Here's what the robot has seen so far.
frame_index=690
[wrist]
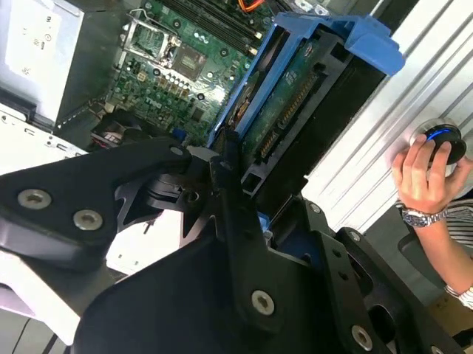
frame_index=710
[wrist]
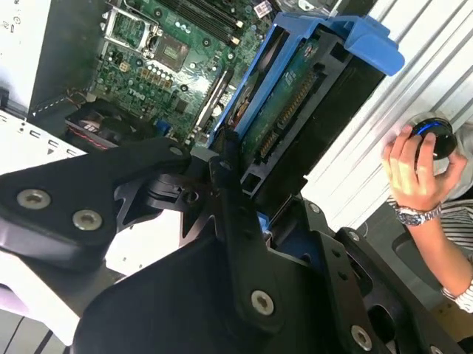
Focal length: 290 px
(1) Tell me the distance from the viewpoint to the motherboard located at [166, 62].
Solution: 430 mm
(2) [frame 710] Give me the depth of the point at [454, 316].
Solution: 1825 mm
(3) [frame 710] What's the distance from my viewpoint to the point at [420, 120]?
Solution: 455 mm
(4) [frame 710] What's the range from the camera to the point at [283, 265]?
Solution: 86 mm
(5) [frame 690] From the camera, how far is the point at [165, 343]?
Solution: 55 mm
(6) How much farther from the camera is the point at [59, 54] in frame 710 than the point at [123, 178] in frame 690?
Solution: 249 mm
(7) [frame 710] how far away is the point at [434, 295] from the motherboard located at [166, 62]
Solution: 2214 mm
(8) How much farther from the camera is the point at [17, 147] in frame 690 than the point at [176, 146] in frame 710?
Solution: 229 mm
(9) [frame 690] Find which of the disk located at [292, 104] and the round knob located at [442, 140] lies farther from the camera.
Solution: the round knob
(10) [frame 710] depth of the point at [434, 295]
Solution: 1873 mm
